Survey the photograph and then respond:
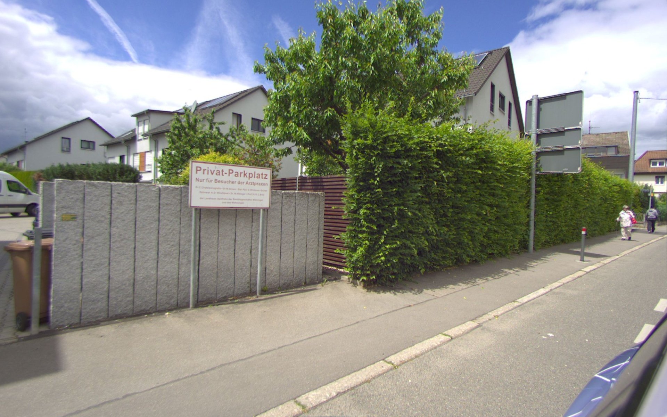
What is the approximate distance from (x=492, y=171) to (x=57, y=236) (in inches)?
319

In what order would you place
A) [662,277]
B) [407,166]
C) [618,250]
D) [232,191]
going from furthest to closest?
[618,250]
[662,277]
[407,166]
[232,191]

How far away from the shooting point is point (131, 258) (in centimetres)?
425

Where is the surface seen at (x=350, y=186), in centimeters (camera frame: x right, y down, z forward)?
(37, -30, 613)

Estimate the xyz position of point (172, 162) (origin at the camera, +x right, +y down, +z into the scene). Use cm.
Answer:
(-899, -232, 1984)

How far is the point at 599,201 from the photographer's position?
48.9 feet

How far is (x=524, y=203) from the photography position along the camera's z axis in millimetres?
10107

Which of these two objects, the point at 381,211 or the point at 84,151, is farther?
the point at 84,151

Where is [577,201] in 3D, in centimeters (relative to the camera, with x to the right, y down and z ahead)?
(908, -12, 1261)

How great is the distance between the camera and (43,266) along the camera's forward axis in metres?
3.79

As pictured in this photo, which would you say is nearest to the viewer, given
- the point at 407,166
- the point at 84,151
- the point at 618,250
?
the point at 407,166

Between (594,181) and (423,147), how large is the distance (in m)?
11.5

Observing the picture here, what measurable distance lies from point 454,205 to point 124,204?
609cm

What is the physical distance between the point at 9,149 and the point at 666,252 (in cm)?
6092

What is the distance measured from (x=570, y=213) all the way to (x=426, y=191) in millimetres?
9136

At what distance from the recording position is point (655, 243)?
48.2ft

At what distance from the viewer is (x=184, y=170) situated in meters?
13.3

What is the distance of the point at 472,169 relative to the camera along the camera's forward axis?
24.2ft

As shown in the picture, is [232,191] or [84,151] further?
[84,151]

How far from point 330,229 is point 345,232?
107 centimetres

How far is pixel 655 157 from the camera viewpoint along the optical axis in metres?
55.5

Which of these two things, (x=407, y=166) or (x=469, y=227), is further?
(x=469, y=227)

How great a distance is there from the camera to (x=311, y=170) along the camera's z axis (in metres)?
15.6
